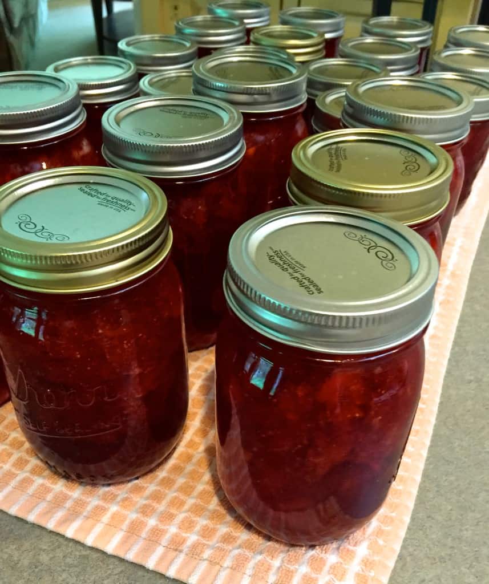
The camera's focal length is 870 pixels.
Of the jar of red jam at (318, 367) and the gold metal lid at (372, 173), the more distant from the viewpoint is the gold metal lid.
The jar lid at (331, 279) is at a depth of 312 mm.
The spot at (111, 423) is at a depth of 363 mm.
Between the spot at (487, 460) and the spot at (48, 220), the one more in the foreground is the spot at (48, 220).
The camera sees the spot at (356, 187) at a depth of 357 mm.
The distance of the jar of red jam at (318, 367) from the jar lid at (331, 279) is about 32 mm.
